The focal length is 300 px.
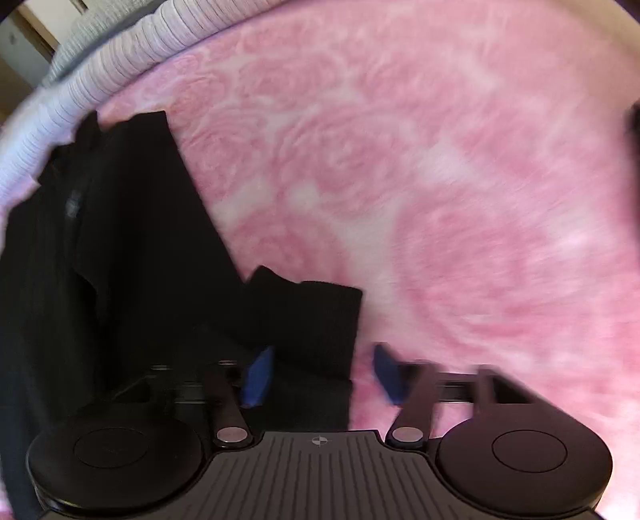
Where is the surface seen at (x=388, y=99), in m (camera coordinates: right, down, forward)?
(0.057, -0.162, 0.230)

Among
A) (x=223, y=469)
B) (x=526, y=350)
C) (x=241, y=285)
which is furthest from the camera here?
(x=241, y=285)

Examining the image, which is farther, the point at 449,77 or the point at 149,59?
the point at 149,59

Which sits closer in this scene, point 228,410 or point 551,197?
point 228,410

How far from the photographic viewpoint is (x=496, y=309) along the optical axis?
0.16 m

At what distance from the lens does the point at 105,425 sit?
5.0 centimetres

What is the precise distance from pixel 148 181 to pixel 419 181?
0.759ft

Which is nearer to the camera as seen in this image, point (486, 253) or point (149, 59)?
point (486, 253)

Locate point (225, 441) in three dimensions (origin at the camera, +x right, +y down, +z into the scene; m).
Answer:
(-0.022, 0.036, 0.056)

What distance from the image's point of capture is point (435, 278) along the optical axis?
0.565ft

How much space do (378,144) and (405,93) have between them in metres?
0.07

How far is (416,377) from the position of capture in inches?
3.29

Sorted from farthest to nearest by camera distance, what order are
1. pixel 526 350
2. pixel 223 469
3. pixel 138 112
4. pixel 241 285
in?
1. pixel 138 112
2. pixel 241 285
3. pixel 526 350
4. pixel 223 469

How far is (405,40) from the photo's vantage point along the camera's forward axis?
25.8 centimetres

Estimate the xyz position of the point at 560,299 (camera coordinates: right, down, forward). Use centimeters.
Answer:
(15.2, 1.3, 14.8)

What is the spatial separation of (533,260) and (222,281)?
0.21 metres

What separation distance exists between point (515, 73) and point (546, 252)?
22.1cm

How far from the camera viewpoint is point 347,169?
0.21 metres

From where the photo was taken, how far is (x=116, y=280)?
218mm

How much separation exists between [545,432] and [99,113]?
0.68 meters

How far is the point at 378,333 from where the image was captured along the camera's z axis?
0.556 ft

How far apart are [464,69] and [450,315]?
256 mm

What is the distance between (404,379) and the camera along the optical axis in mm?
87
